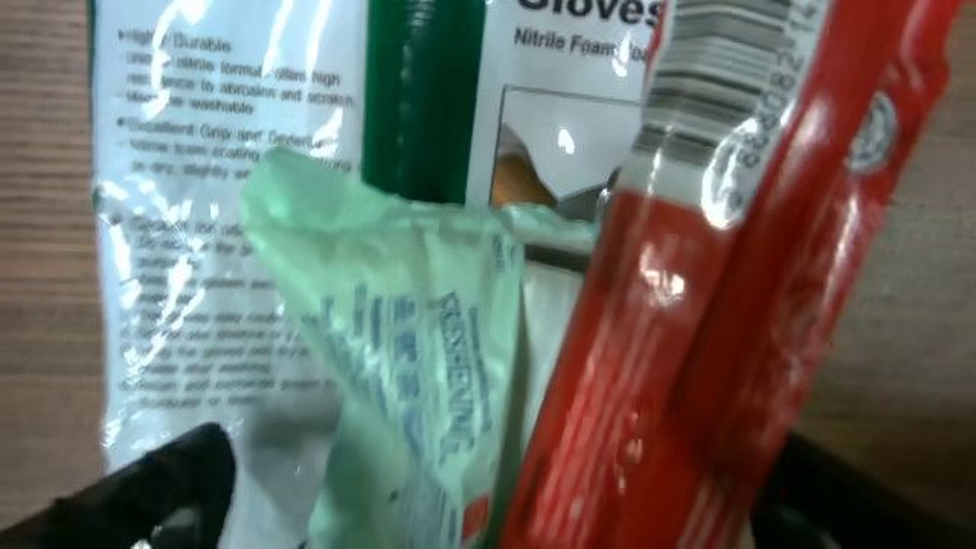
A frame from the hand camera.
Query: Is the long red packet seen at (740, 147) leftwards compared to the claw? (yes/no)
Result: no
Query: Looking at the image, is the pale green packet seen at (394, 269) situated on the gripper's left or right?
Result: Left, judging by the image.
